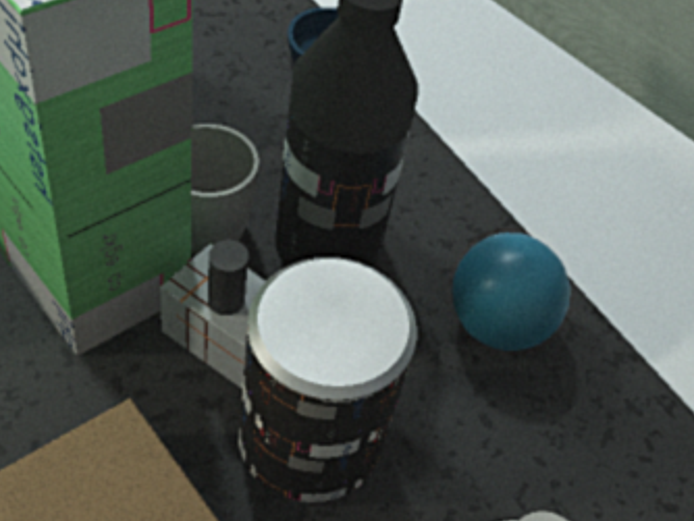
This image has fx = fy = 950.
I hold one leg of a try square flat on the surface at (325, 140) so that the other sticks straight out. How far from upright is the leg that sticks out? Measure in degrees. 90 degrees
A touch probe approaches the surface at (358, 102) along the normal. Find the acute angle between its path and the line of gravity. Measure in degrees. 62 degrees
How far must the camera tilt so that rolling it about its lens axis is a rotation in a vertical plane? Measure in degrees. 52 degrees
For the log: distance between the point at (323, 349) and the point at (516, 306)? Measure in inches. 5.5 in
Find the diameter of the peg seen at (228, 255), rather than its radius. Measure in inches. 0.7 in
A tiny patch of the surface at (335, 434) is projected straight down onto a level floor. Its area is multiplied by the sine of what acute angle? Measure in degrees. 0 degrees
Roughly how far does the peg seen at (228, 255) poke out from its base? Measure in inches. 1.5 in
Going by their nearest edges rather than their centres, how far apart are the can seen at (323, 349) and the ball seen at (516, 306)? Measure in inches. 2.5 in
